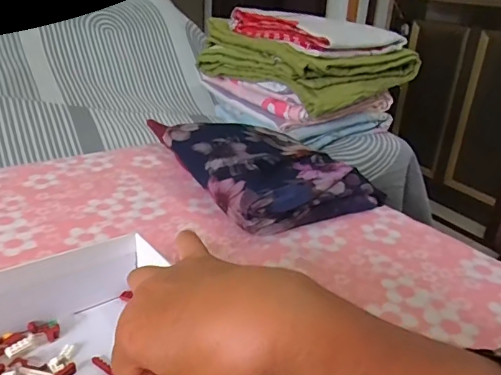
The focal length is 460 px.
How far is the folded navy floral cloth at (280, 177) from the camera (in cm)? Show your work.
Opposite edges: (147, 120), (350, 213)
True size ≈ 29.6 cm
Size in pixels = √((350 - 147)² + (213 - 120)²) = 223 px
Depth = focal length · true size / size in pixels = 460 · 29.6 / 223 = 61.1 cm
